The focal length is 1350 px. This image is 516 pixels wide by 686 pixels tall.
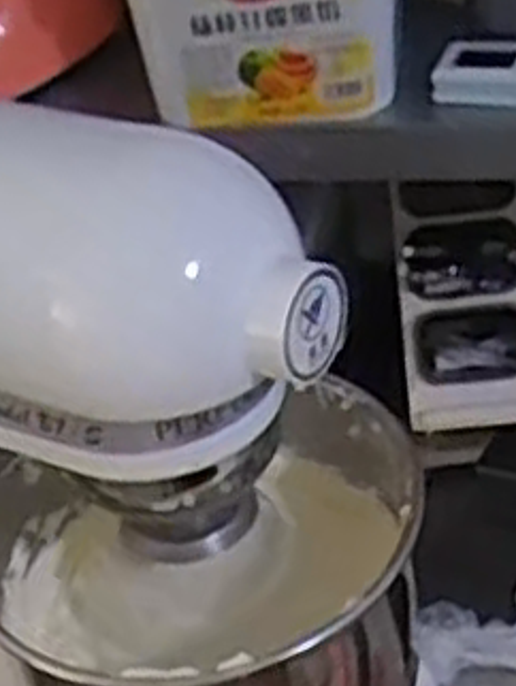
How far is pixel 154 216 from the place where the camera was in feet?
1.88

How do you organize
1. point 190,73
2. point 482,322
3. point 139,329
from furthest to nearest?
point 482,322 → point 190,73 → point 139,329

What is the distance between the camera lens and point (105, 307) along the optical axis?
1.843 ft

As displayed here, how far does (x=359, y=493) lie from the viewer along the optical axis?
0.75m

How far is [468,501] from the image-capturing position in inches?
36.76

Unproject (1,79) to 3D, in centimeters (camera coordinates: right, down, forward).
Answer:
(-16.9, -17.3, 90.9)

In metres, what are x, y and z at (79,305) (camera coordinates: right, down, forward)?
(-0.073, -0.015, 0.563)

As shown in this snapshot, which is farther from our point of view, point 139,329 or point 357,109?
point 357,109

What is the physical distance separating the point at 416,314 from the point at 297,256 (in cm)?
45.3

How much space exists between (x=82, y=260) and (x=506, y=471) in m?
0.44

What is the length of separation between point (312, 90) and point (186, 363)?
29.5cm

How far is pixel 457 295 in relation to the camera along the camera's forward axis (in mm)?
992

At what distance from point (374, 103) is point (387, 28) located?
0.139 ft

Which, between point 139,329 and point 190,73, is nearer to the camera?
point 139,329

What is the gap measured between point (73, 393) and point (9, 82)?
0.40 m

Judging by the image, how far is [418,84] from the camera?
0.80m

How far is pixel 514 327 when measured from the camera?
99.1 cm

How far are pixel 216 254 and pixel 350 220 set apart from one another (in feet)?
1.53

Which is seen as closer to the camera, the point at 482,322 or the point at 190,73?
the point at 190,73

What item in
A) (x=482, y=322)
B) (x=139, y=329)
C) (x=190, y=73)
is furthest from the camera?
(x=482, y=322)

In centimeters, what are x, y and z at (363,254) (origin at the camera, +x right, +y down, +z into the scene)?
(8.1, -6.7, 104.0)

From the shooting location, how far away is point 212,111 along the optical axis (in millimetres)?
813

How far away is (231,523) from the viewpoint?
678mm
